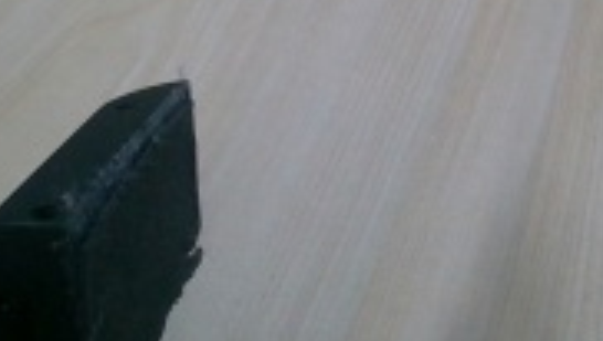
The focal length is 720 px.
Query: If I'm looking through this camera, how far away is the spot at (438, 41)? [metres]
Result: approximately 0.216 metres
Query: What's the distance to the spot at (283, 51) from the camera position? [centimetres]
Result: approximately 22.3 centimetres
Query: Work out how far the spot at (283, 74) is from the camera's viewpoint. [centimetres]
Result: approximately 21.8 centimetres
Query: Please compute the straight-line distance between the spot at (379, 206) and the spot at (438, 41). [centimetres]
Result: approximately 5.9 centimetres
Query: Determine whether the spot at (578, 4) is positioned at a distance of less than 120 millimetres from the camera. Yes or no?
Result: no
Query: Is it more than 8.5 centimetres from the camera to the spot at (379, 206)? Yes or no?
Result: yes
